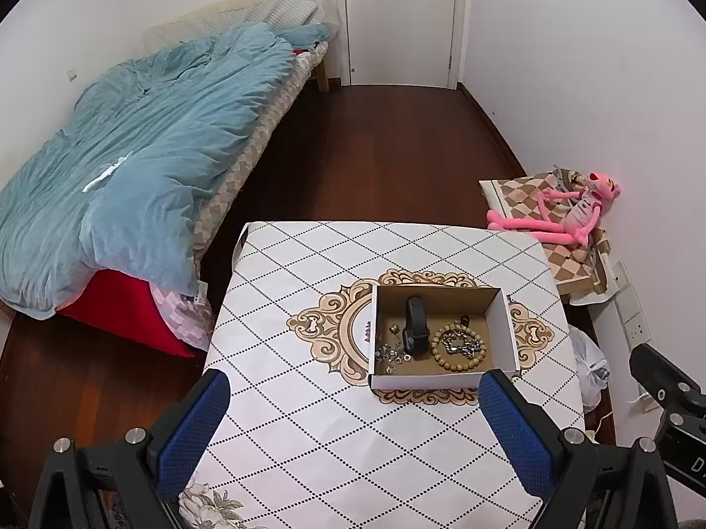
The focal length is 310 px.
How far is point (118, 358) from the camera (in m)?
0.88
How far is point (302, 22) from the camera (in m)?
1.48
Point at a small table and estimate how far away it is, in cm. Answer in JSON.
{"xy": [329, 441], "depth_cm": 34.9}
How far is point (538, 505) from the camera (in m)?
0.27
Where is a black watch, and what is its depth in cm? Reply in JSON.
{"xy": [414, 327], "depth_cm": 38.2}
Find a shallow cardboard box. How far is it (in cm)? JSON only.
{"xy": [504, 330], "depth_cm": 36.1}
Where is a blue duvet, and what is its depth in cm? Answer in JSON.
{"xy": [126, 158], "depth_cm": 47.4}
